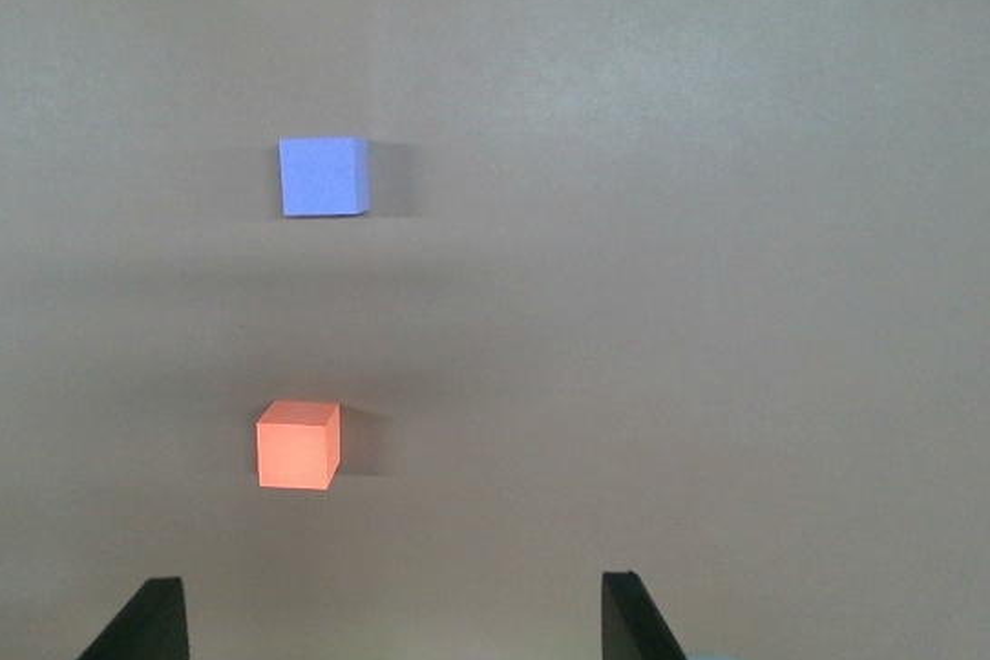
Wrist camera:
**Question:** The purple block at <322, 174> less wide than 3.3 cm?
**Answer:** No.

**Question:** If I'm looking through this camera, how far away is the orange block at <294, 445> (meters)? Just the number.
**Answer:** 0.616

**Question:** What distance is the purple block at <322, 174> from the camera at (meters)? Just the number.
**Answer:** 0.558

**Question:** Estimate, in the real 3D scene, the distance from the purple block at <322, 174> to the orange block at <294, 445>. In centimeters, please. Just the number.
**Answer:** 23.3

